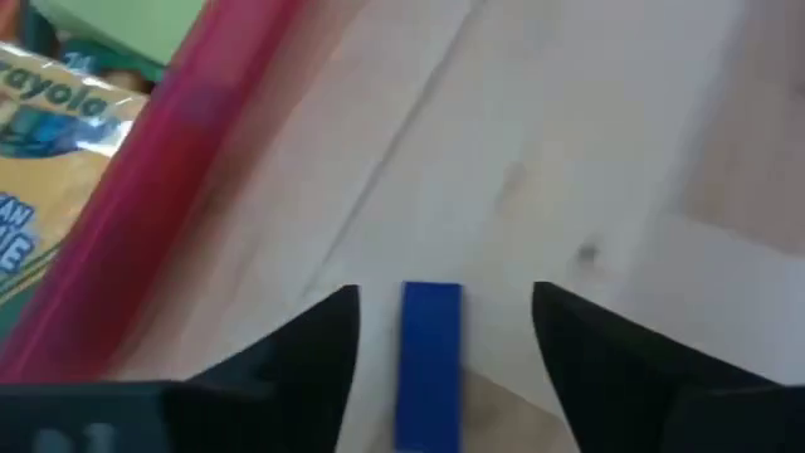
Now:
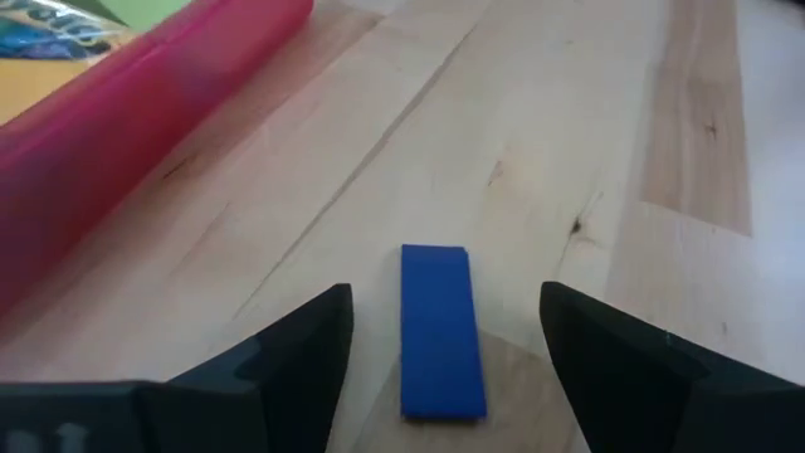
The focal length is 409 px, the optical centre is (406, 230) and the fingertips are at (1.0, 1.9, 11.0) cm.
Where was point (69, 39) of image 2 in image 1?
[85, 123]
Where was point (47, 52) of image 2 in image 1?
[71, 141]
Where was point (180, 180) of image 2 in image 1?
[211, 216]
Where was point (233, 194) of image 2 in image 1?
[257, 227]
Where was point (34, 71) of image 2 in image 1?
[67, 169]
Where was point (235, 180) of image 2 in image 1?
[257, 212]
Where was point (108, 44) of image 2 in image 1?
[118, 119]
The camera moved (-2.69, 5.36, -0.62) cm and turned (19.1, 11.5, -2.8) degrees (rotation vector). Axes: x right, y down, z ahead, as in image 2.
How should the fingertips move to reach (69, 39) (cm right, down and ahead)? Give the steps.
In image 1: (85, 123)
Lens distortion: small
Corrected for the turn = (85, 123) rotated by (-19.1, -11.5, 2.8) degrees = (-52, 235)
Shift in y = 235 - 39 = 196 px
Pixels from centre = 235 - 230 = 5 px
Depth = (focal length * move down - pixels from centre * move ahead) / shift = (409 * 5.36 - 5 * (-0.62)) / 196 = (2192.24 - (-3.1)) / 196 = 2195.34 / 196 = 11.2 cm
Right of the camera: about -9.4 cm
Down from the camera: about -5.3 cm
Offset = (right, down, depth) - fingertips = (-9.4, -5.3, 11.2) - (1.0, 1.9, 11.0) = (-10.4, -7.2, 0.2) cm
Would the fingertips close on that exact spot? no
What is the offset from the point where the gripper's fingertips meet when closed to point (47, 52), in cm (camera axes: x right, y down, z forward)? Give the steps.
In image 1: (71, 141)
Lens distortion: small
Corrected for the turn = (71, 141) rotated by (-19.1, -11.5, 2.8) degrees = (-80, 254)
Shift in y = 254 - 52 = 202 px
Pixels from centre = 254 - 230 = 24 px
Depth = (focal length * move down - pixels from centre * move ahead) / shift = (409 * 5.36 - 24 * (-0.62)) / 202 = (2192.24 - (-14.88)) / 202 = 2207.12 / 202 = 10.9 cm
Right of the camera = (x - centre x) * depth / focal length = (47 - 406) * 10.9 / 409 = -9.6 cm
Down from the camera = (y - centre y) * depth / focal length = (52 - 230) * 10.9 / 409 = -4.7 cm
Offset = (right, down, depth) - fingertips = (-9.6, -4.7, 10.9) - (1.0, 1.9, 11.0) = (-10.6, -6.6, -0.1) cm
Would the fingertips close on that exact spot? no
